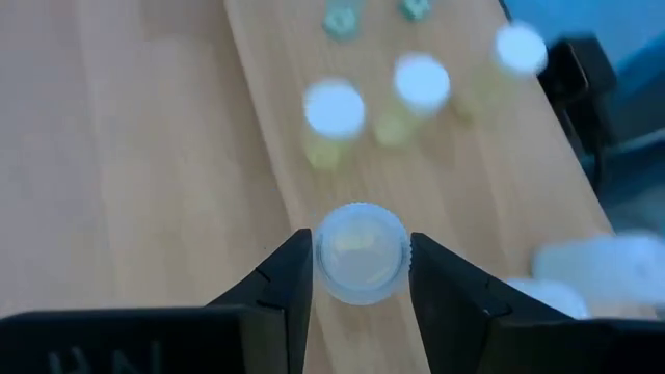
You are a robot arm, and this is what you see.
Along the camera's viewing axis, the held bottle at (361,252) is 102 millimetres out.
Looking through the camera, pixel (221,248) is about 232 millimetres away.
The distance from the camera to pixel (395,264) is 102 millimetres.
